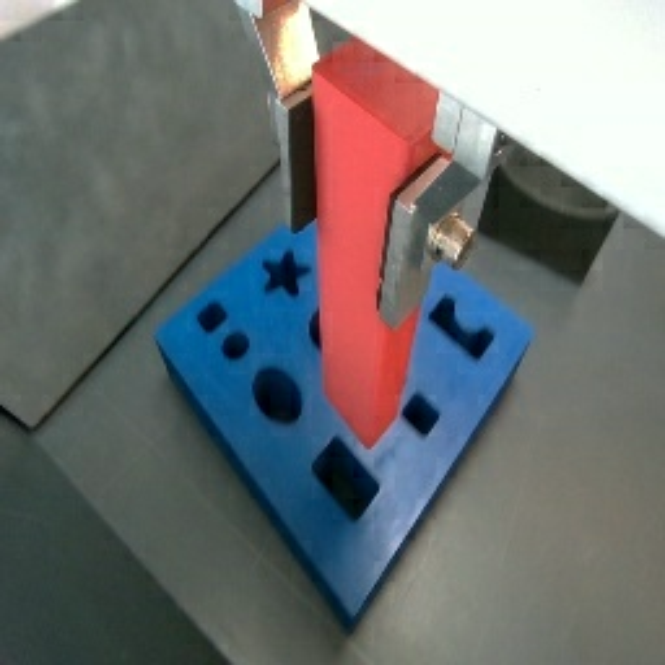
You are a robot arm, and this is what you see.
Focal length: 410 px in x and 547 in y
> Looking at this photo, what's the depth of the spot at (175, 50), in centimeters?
44.7 centimeters
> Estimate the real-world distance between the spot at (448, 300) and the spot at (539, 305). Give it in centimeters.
12.8 centimeters
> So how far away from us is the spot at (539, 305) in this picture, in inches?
16.6 inches
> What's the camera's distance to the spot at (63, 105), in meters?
0.376 meters
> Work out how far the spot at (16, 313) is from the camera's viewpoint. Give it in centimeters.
34.4 centimeters
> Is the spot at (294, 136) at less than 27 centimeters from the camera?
yes
